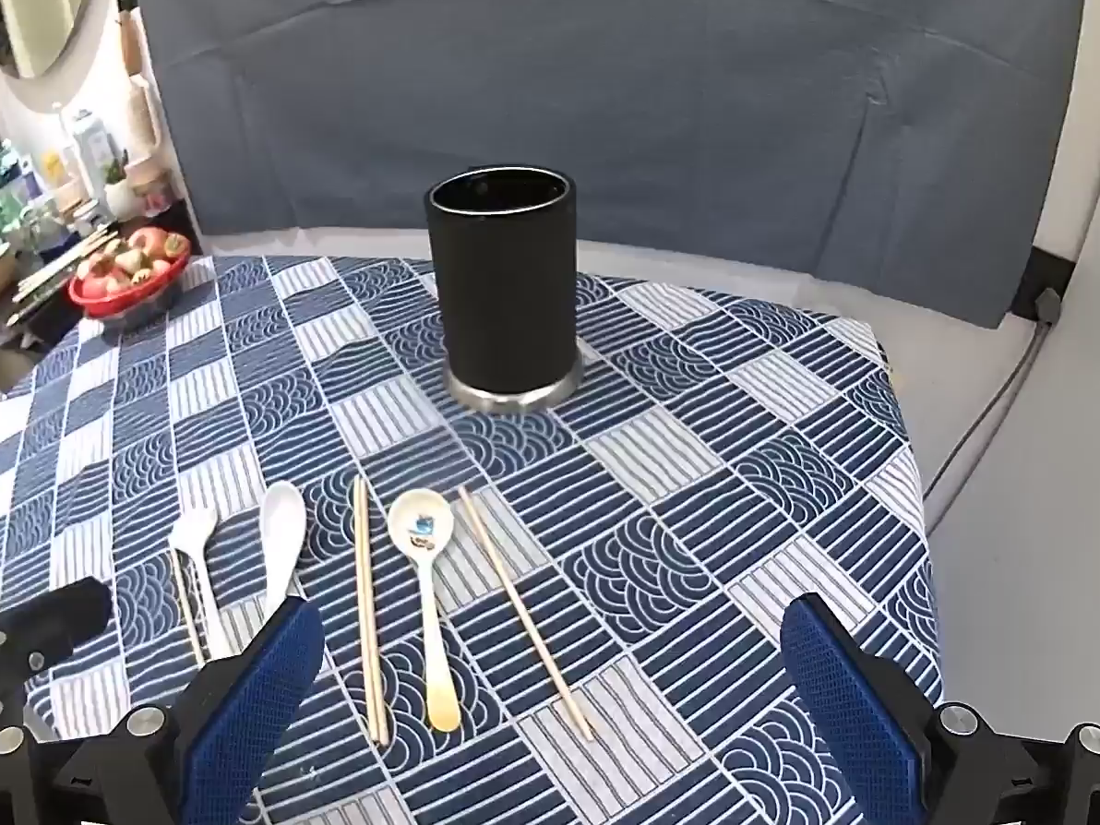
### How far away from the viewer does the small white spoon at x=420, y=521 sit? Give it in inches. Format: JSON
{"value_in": 14.3}

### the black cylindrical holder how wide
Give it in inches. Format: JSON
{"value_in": 3.9}

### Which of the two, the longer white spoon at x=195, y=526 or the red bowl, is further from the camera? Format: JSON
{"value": "red bowl"}

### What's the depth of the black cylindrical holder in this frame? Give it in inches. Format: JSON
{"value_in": 13.4}

